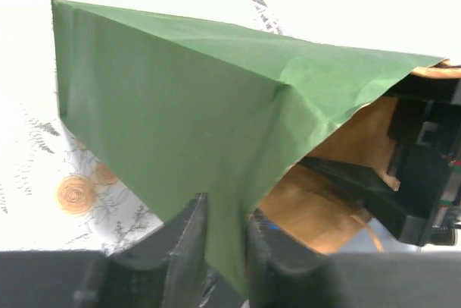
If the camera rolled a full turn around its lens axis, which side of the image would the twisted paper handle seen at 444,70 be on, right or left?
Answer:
right
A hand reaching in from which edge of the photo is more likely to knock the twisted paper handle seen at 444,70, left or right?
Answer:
right
